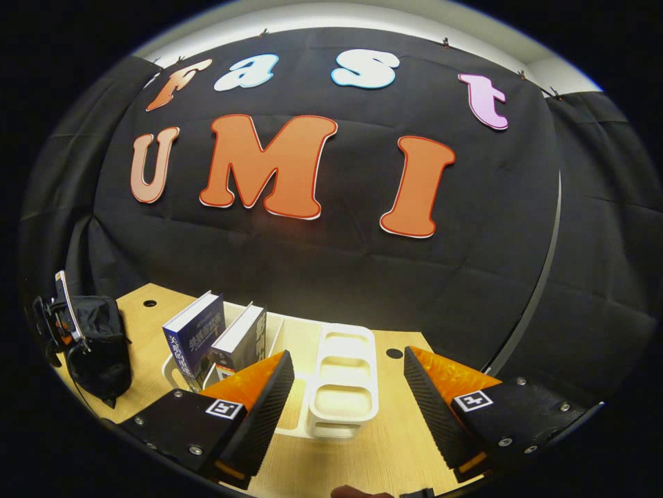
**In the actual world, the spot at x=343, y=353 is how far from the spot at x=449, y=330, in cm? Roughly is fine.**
about 55 cm

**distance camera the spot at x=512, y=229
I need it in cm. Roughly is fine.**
about 56 cm

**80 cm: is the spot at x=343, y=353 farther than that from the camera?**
no

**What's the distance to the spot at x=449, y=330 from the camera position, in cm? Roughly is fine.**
about 68 cm

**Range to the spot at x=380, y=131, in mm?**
about 492 mm

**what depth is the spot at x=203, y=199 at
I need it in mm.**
about 556 mm

